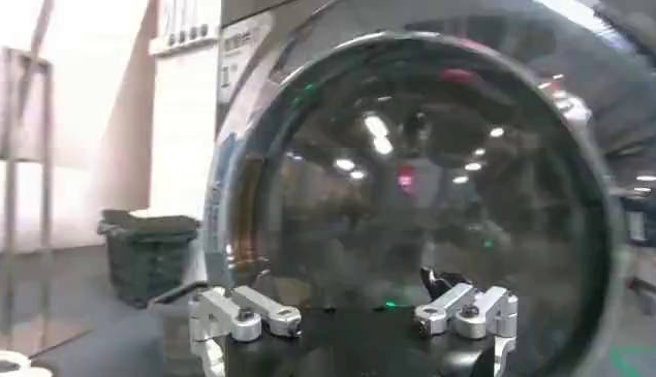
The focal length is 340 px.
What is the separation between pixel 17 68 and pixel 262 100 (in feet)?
4.015

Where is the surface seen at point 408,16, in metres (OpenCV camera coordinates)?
(0.083, -0.178, 0.354)

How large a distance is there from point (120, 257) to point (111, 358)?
54.7cm

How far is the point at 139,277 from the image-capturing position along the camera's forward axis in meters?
1.508

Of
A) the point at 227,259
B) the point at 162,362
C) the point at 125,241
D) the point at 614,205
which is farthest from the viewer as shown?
the point at 125,241

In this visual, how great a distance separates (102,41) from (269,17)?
4.105ft

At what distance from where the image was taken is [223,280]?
1.599 ft

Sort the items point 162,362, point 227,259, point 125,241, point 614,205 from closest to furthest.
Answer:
point 614,205
point 227,259
point 162,362
point 125,241

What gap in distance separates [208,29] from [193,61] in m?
0.184

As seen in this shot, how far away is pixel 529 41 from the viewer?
29.8cm

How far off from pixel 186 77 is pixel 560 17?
186.0 centimetres

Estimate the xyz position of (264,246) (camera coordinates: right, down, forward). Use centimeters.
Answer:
(-9.6, 8.8, 52.1)

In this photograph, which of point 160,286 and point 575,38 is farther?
point 160,286

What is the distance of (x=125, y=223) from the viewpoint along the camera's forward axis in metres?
1.538

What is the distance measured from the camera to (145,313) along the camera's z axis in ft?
5.026

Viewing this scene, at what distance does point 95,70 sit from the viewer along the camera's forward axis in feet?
4.589

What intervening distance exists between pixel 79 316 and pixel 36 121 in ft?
2.654

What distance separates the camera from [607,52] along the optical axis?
0.901 feet

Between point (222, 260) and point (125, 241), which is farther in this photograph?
point (125, 241)

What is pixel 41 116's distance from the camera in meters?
1.267

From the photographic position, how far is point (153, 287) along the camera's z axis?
1552mm

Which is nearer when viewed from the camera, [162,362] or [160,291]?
[162,362]

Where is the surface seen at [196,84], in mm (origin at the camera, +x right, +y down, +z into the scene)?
(-683, -542, 1795)
